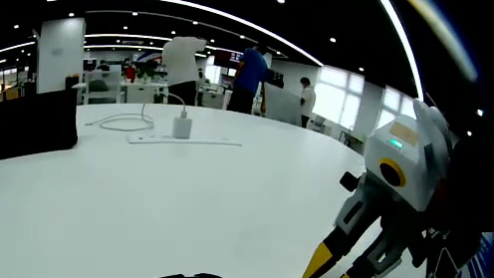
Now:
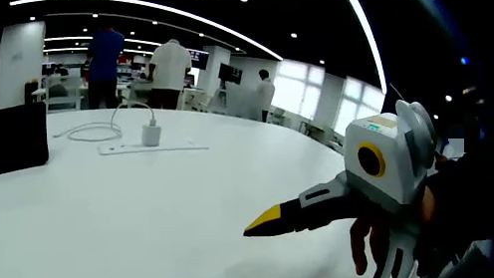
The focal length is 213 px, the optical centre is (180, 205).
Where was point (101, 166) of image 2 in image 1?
[127, 153]
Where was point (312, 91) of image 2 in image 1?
[352, 100]
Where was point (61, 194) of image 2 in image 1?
[82, 175]
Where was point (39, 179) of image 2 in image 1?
[66, 162]
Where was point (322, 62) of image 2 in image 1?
[361, 69]
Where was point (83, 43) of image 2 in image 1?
[124, 40]
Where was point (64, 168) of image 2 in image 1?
[92, 154]
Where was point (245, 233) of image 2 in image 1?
moved
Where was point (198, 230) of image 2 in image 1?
[215, 221]
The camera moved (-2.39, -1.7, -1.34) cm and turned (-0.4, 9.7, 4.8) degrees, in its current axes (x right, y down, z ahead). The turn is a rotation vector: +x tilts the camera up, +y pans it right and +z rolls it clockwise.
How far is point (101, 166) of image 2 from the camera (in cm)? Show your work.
Same point in image 1: (127, 153)
Lens distortion: too large to triangulate
Estimated depth ≈ 38.1 cm
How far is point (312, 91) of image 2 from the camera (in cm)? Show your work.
Same point in image 1: (352, 100)
Lens distortion: too large to triangulate
Estimated depth ≈ 434.5 cm
